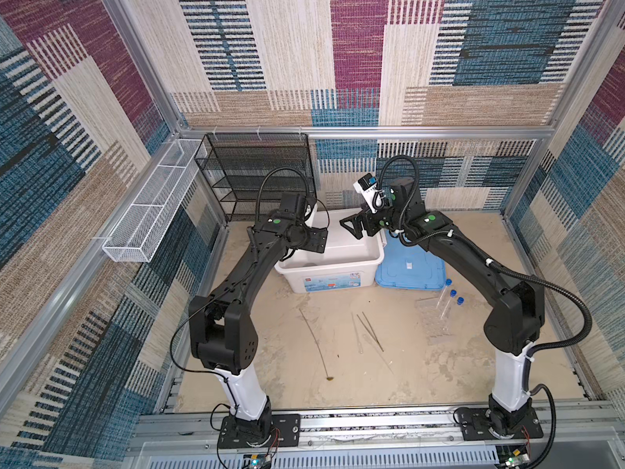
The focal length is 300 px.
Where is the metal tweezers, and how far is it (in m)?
(374, 337), 0.901 m
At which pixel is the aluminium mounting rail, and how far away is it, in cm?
(421, 429), 75.5 cm
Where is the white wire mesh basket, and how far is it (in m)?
(138, 238), 0.711 m
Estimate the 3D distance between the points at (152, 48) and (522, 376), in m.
1.187
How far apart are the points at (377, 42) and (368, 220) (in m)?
0.479
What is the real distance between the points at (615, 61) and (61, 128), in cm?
127.7
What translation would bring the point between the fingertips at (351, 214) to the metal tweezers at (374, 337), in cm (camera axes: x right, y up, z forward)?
7.0, -36.6, 6.8
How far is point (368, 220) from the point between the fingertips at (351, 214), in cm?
10.9
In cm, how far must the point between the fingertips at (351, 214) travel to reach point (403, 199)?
20.7
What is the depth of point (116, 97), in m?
0.718
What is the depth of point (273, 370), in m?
0.840
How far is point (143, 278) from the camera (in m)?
0.795
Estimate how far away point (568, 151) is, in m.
0.927
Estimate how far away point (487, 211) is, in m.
1.277
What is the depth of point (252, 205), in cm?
122.5
